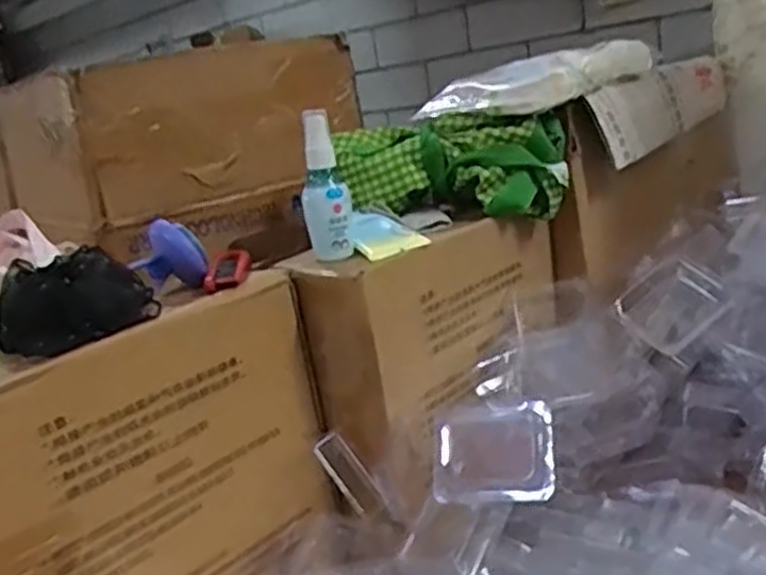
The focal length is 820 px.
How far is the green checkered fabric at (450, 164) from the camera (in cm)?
76.9
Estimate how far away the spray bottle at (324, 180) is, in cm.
65.9
